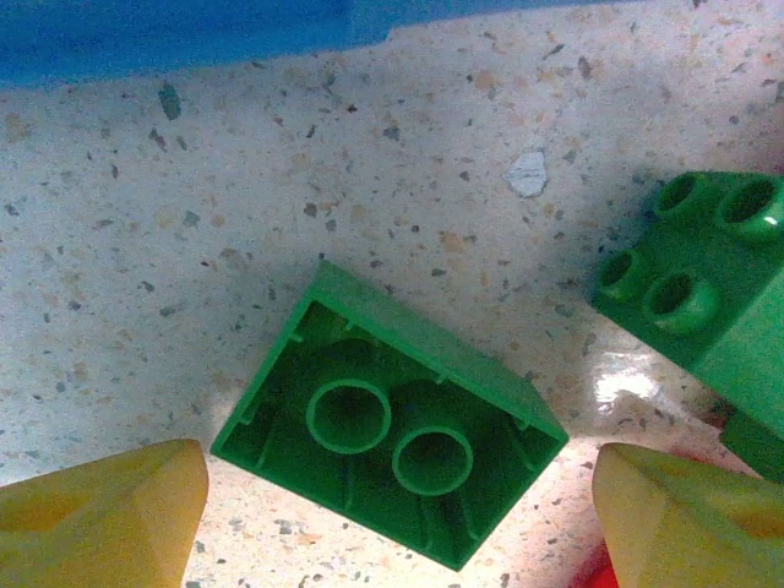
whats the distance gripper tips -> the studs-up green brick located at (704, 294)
About 61mm.
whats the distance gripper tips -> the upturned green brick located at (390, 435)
About 14mm.
